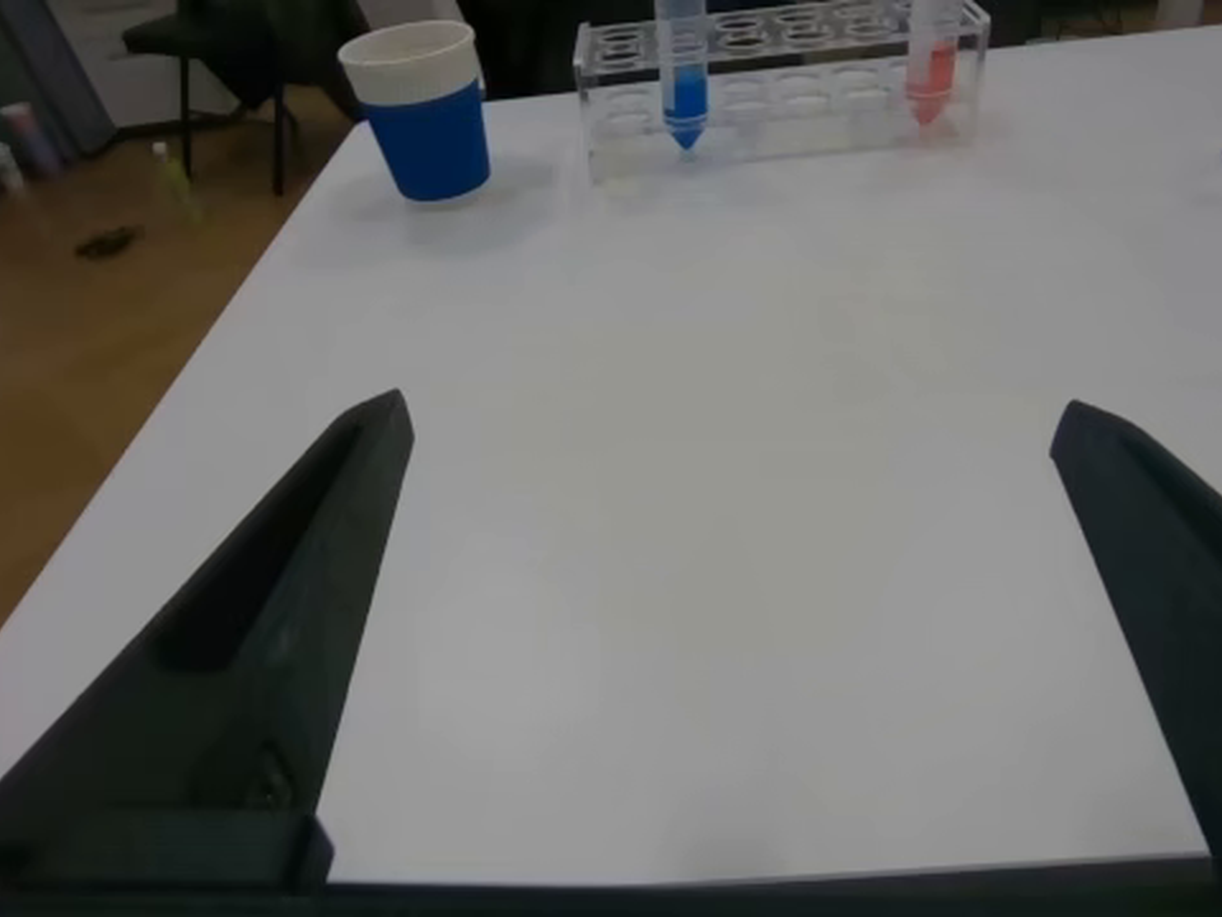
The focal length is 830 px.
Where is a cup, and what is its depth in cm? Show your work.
Position in the image: (411, 62)
Opposite edges: (369, 122), (479, 102)
Span in the image = sqrt((479 - 369)**2 + (122 - 102)**2) = 112 px
Actual span ~ 6.3 cm
Depth = focal length * actual span / span in the image = 830 * 6.3 / 112 = 46.7 cm
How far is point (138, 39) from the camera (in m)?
2.17
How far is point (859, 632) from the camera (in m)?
0.26
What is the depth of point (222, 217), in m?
2.23
